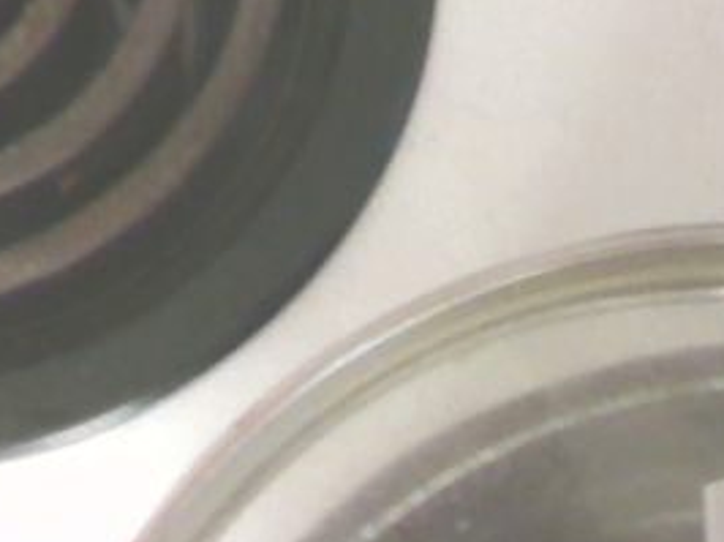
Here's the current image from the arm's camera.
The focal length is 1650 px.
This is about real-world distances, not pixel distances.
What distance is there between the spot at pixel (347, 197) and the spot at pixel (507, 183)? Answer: approx 2.8 centimeters
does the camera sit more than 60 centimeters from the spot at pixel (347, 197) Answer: No.
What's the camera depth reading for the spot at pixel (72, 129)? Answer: It's roughly 28.5 centimeters from the lens.
